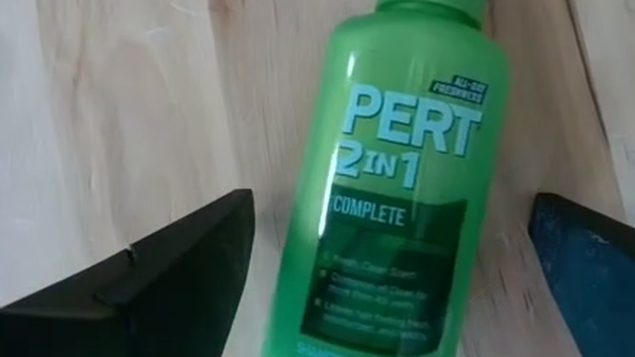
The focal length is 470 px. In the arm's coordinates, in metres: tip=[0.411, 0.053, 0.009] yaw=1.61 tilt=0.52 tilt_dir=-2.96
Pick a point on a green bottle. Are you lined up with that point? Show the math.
Green bottle: at (403, 137)
Where the gripper would land: (400, 222)
Error right in the picture ≈ 0.002 m
Error up in the picture ≈ 0.015 m
Picture right, in the arm's axes = (cos(yaw), sin(yaw)) = (cos(1.61), sin(1.61)) = (-0.039, 0.999)
Picture up, in the arm's axes = (-sin(yaw), cos(yaw)) = (-0.999, -0.039)
Move = error right × picture right + error up × picture up = 0.002 × (-0.039, 0.999) + 0.015 × (-0.999, -0.039) = (-0.015, 0.001) m
Goal = tip + move = (0.411, 0.053) + (-0.015, 0.001) = (0.396, 0.054) m
Length of the move = √((-0.015)² + 0.001²) = 0.015 m
Lined up (within 0.02 m)? 0.015 < 0.02, so yes
